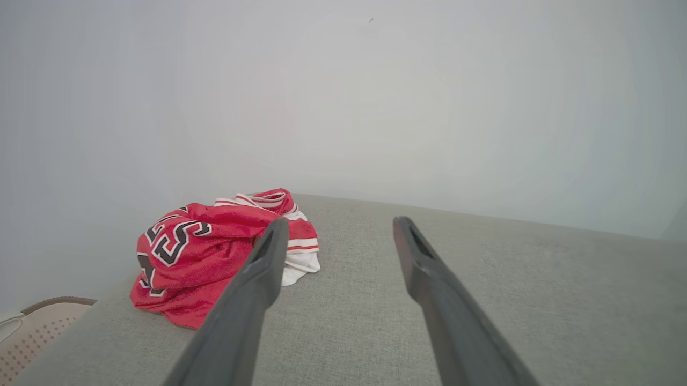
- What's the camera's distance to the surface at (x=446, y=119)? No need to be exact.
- 571 millimetres
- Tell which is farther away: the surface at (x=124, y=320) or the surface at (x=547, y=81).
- The surface at (x=547, y=81)
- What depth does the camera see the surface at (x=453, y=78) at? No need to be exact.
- 536 millimetres
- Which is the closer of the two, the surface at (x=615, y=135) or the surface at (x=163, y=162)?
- The surface at (x=615, y=135)
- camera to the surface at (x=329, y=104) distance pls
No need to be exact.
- 582 millimetres
